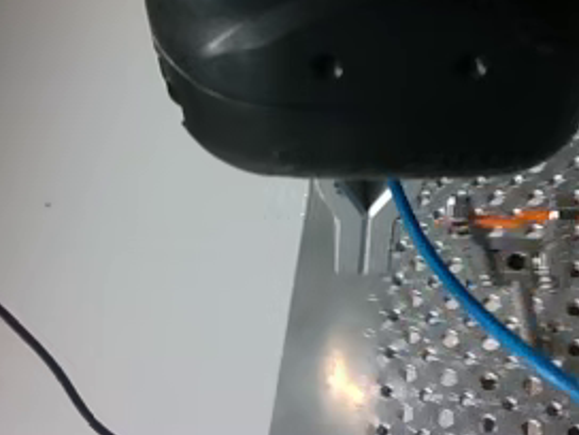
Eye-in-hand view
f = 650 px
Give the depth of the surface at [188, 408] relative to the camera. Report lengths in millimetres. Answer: ~384 mm.
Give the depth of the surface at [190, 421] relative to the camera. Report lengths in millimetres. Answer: ~380 mm.
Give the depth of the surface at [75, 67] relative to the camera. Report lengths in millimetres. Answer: ~560 mm.
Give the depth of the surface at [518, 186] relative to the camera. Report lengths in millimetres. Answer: ~355 mm.
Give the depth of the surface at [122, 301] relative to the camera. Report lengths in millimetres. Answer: ~434 mm.
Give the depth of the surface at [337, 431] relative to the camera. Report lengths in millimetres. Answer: ~339 mm.
